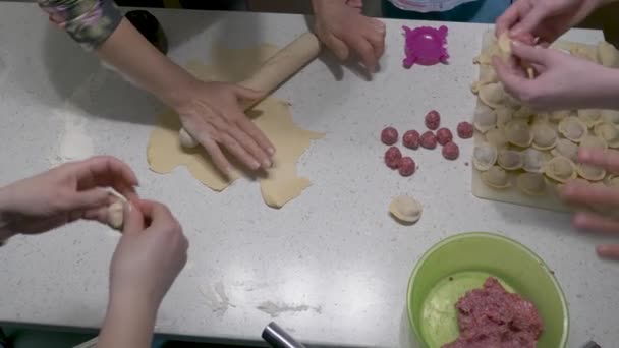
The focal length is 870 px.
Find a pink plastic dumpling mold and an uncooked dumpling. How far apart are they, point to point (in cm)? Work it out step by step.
Pink plastic dumpling mold: pixel (426, 46), depth ≈ 127.1 cm
Uncooked dumpling: pixel (495, 96), depth ≈ 120.0 cm
Offset in the image plane ≈ 11.7 cm
Depth offset = 127.1 - 120.0 = 7.1 cm
Distance = sqrt(offset in the image plane^2 + depth offset^2) = sqrt(11.7^2 + 7.1^2) = 13.7 cm
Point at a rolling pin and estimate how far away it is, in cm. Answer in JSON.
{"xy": [274, 72], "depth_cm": 123.7}
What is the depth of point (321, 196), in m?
1.16
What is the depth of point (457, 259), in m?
1.06
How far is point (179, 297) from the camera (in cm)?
109.4
